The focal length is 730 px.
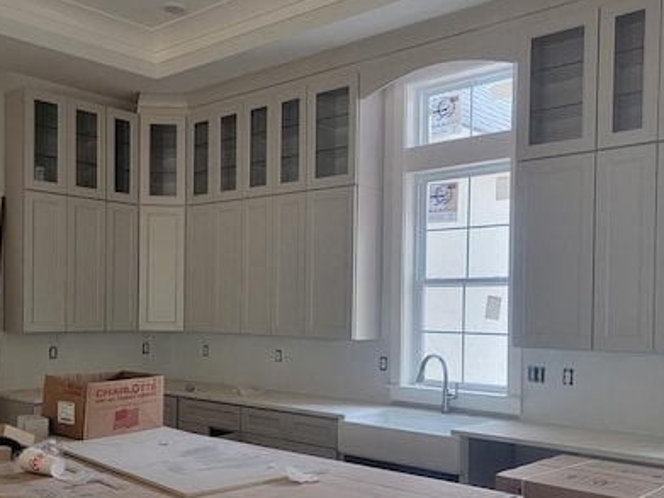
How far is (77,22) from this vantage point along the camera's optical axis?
481 centimetres

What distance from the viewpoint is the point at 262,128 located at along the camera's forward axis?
5178mm

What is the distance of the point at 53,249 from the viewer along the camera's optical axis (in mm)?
5054

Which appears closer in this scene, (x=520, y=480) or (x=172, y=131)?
(x=520, y=480)

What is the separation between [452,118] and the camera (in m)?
4.62

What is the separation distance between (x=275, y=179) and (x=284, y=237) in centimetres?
41

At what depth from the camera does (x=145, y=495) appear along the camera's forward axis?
201 centimetres

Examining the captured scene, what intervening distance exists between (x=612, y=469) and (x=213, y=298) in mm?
3202

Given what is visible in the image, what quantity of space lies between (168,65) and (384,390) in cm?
271

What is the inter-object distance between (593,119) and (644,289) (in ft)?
2.76

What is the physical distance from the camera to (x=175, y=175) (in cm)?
568

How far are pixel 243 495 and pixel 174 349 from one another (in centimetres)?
417

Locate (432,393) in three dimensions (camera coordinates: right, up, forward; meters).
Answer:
(0.61, -0.88, 4.45)

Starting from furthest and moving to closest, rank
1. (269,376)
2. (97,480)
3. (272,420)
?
(269,376) > (272,420) > (97,480)

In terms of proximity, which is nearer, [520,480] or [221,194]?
[520,480]

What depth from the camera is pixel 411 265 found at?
4.71 meters

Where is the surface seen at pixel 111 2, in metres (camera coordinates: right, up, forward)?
(-1.38, 1.52, 4.62)

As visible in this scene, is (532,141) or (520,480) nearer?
(520,480)

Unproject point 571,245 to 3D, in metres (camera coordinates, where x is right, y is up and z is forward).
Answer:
(1.16, 0.01, 3.65)

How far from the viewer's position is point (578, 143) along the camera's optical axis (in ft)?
12.0

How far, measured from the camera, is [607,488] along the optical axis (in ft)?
8.74

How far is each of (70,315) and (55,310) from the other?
119mm

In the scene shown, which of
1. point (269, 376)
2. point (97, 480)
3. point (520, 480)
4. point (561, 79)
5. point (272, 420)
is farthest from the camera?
point (269, 376)
